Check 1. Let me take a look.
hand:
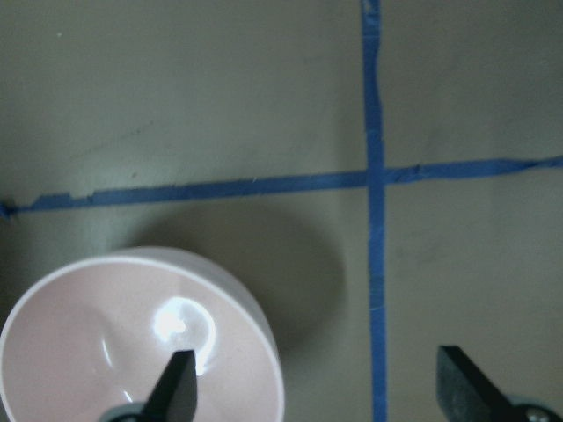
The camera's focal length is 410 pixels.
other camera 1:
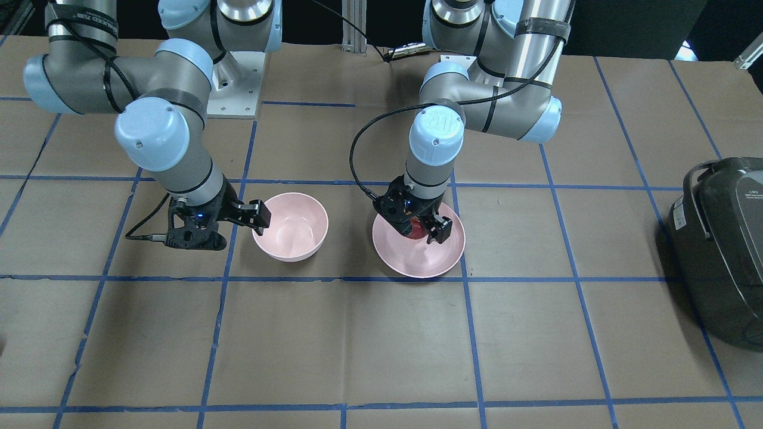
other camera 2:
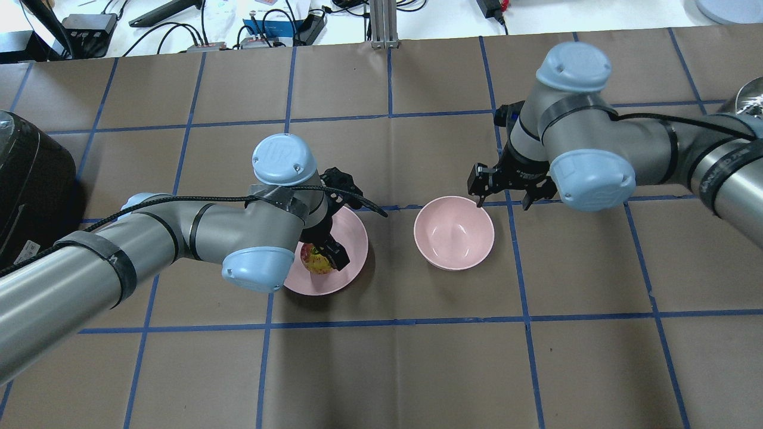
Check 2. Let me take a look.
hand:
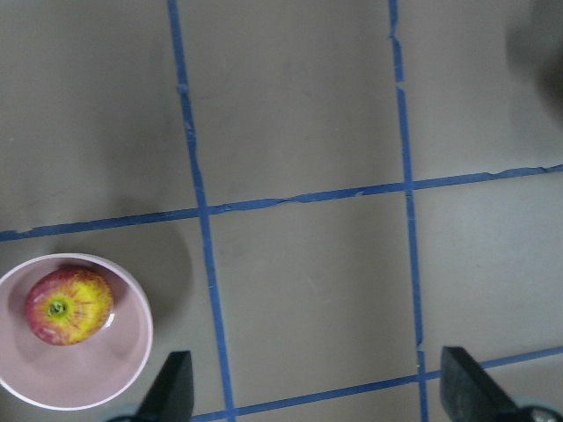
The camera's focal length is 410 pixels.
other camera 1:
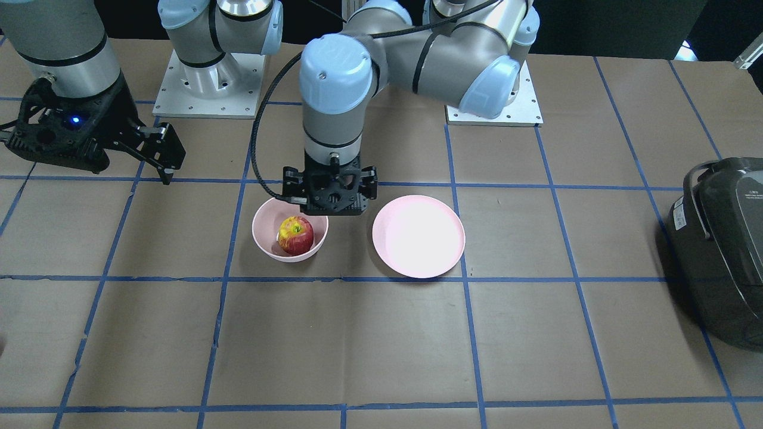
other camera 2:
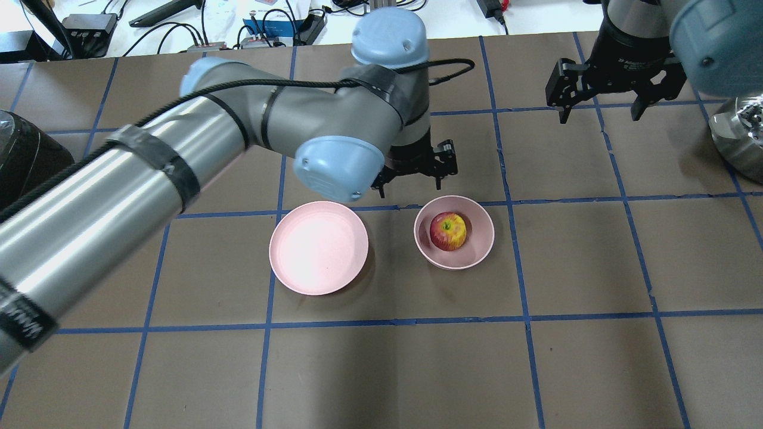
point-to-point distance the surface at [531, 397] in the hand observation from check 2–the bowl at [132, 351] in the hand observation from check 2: 0.505m
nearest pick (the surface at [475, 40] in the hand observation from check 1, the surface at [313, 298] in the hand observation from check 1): the surface at [475, 40] in the hand observation from check 1
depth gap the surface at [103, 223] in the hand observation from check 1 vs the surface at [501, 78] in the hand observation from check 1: 0.038m
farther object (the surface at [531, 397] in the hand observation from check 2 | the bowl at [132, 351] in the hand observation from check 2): the surface at [531, 397] in the hand observation from check 2
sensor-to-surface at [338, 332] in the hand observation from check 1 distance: 0.266m
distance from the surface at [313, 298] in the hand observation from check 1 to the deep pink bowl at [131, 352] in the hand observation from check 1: 0.127m
